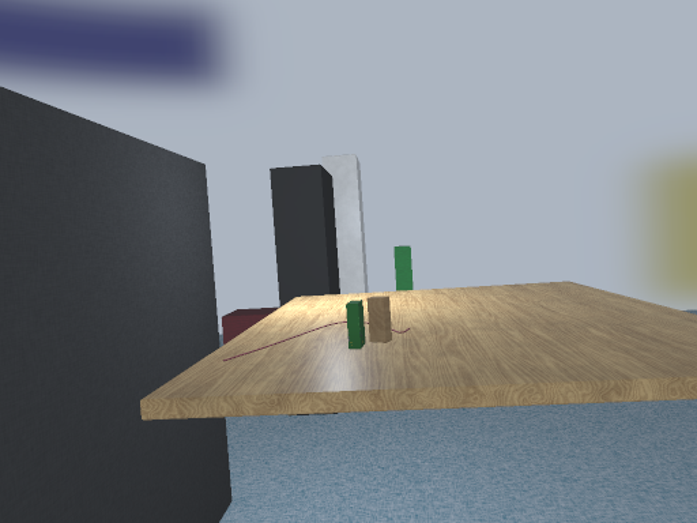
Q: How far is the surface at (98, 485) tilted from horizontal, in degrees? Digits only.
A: 90
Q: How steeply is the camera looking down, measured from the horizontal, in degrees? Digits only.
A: 3
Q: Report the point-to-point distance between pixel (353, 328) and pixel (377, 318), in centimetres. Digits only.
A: 6.8
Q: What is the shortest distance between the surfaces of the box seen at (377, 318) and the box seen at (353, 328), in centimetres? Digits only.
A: 1.3
